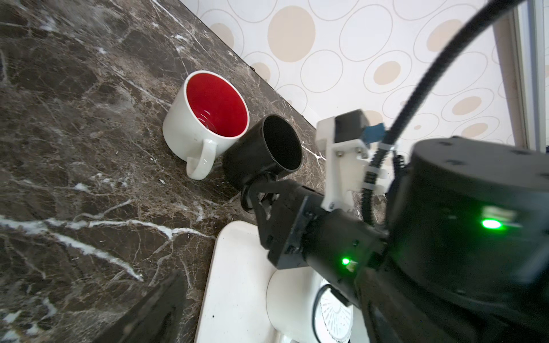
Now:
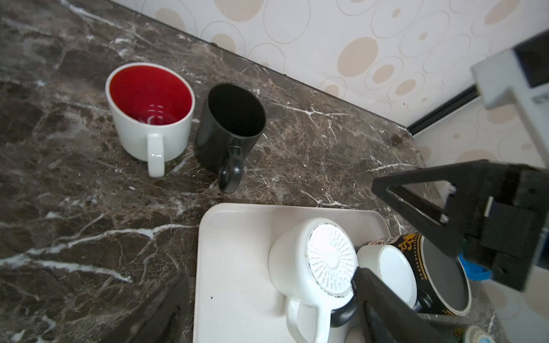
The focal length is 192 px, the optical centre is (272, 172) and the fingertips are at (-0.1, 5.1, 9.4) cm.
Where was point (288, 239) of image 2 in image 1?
[298, 274]
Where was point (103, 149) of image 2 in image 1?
[144, 134]
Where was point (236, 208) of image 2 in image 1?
[249, 228]
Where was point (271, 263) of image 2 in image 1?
[270, 294]
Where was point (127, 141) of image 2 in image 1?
[176, 136]
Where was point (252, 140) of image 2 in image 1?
[289, 173]
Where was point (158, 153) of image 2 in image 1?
[209, 159]
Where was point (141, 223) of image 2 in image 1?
[163, 220]
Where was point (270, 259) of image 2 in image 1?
[269, 289]
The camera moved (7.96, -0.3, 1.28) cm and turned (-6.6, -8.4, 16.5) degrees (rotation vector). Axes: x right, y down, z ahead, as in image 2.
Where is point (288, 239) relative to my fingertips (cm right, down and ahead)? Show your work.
Same point in image 1: (298, 274)
Lens distortion: small
With the camera's turn undone = (298, 274) rotated by (6.6, 8.4, -16.5) degrees = (350, 236)
Shift in x = 350 - 288 = 62 px
Pixels from centre = 350 - 272 = 78 px
Depth = (focal length * move right - pixels from centre * move ahead) / shift = (192 * 7.96 - 78 * 1.28) / 62 = (1528.32 - 99.84) / 62 = 1428.48 / 62 = 23.0 cm
Right of the camera ≈ 1.9 cm
Down from the camera ≈ 7.6 cm
From the fingertips = (right, down, depth) - fingertips = (1.9, 7.6, 23.0) - (-0.1, 5.1, 9.4) = (2.0, 2.5, 13.6) cm
Is that point where the fingertips would close? no
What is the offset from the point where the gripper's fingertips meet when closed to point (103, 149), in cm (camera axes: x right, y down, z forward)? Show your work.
Same point in image 1: (144, 134)
Lens distortion: small
With the camera's turn undone = (144, 134) rotated by (6.6, 8.4, -16.5) degrees = (171, 147)
Shift in x = 171 - 103 = 68 px
Pixels from centre = 171 - 272 = -101 px
Depth = (focal length * move right - pixels from centre * move ahead) / shift = (192 * 7.96 - (-101) * 1.28) / 68 = (1528.32 - (-129.28)) / 68 = 1657.6 / 68 = 24.4 cm
Right of the camera ≈ -21.5 cm
Down from the camera ≈ -2.7 cm
From the fingertips = (right, down, depth) - fingertips = (-21.5, -2.7, 24.4) - (-0.1, 5.1, 9.4) = (-21.4, -7.8, 15.0) cm
Is that point where the fingertips would close? no
